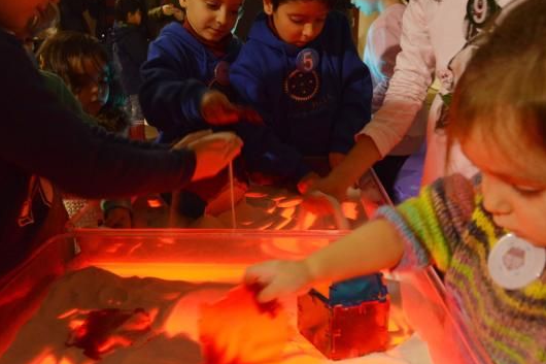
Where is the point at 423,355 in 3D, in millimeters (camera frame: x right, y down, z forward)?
(258, 295, 962)

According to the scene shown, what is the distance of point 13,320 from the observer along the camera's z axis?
1.01 m

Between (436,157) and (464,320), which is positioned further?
(436,157)

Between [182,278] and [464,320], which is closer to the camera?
[464,320]

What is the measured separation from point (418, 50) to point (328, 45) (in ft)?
1.58

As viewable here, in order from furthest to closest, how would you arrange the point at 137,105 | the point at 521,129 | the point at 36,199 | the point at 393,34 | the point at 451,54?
the point at 137,105 > the point at 393,34 > the point at 451,54 > the point at 36,199 > the point at 521,129

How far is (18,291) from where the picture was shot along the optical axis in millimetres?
1016

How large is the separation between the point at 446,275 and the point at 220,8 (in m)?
1.17

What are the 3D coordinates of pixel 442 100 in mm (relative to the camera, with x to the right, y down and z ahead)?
(389, -187, 1286)

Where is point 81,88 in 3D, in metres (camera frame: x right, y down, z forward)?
(-0.71, -0.35, 2.07)

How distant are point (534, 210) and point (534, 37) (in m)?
0.17

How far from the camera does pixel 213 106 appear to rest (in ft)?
4.87

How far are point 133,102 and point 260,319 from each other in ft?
12.5

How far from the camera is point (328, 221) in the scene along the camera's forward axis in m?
1.45

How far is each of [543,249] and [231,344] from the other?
21.6 inches

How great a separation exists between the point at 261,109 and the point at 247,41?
0.23 m

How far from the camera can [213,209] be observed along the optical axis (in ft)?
5.29

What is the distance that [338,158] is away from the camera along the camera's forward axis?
1.78m

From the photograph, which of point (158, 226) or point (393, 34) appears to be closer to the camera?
point (158, 226)

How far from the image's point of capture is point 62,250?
120cm

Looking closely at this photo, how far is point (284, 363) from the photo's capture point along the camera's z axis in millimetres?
946

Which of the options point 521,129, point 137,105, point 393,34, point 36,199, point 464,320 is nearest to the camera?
point 521,129

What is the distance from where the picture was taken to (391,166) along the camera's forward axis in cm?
213
